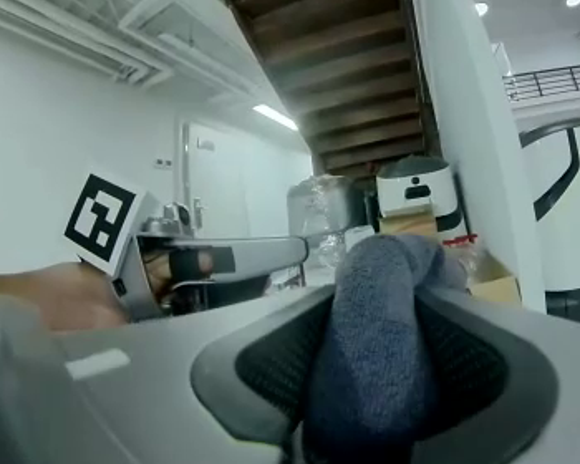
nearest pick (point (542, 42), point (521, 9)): point (521, 9)
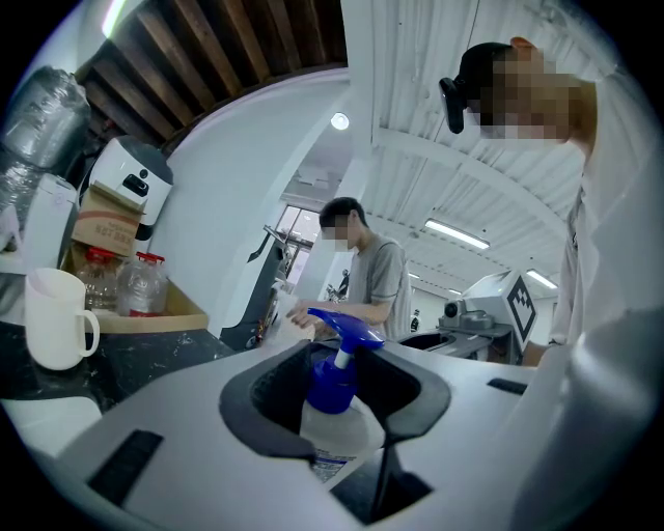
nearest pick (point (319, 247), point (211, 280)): point (211, 280)
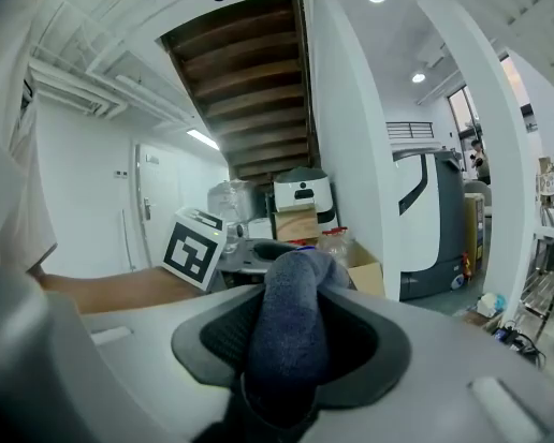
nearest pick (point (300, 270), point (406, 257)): point (300, 270)
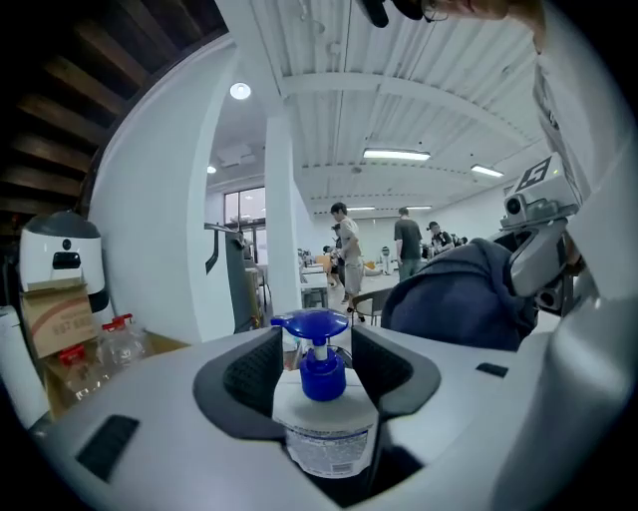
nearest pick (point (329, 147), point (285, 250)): point (285, 250)
